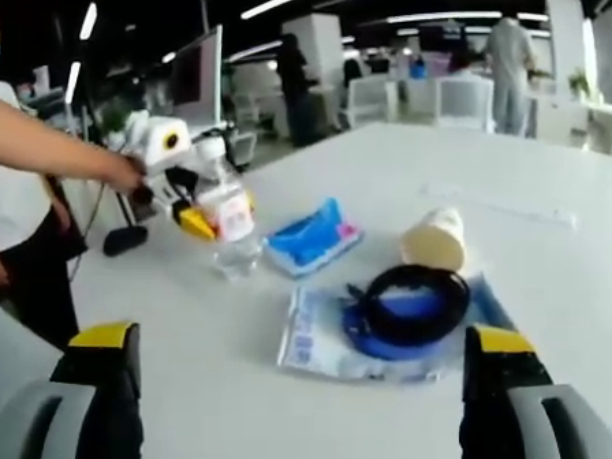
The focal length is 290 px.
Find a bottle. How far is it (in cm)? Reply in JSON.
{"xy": [221, 196], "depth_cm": 30.5}
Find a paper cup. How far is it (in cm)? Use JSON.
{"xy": [435, 245], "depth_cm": 28.1}
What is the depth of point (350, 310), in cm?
26.5
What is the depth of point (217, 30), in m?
0.57
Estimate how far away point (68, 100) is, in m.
3.26
